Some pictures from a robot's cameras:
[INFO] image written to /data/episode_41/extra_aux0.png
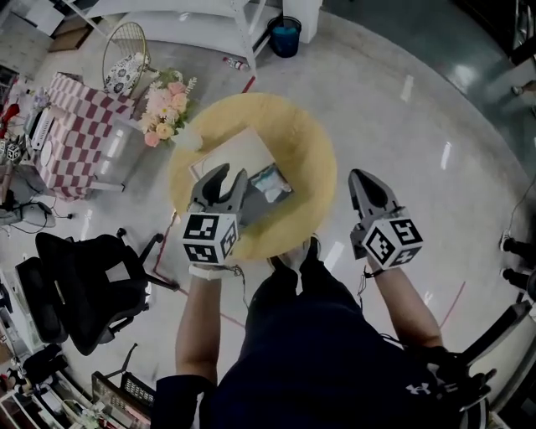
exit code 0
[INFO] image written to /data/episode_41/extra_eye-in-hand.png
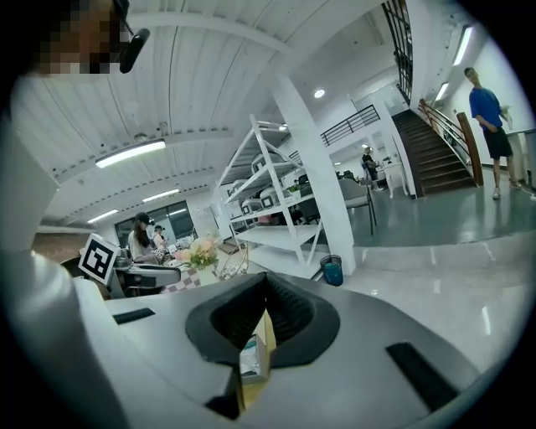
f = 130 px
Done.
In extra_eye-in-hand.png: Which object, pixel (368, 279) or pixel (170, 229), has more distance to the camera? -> pixel (170, 229)
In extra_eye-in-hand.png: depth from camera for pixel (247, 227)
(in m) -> 6.12
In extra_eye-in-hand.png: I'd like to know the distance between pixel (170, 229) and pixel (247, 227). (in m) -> 3.35
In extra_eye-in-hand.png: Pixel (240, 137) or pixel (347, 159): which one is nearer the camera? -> pixel (240, 137)
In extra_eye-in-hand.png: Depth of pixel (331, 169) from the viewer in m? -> 1.29
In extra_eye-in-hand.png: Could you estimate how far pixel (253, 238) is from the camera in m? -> 2.15
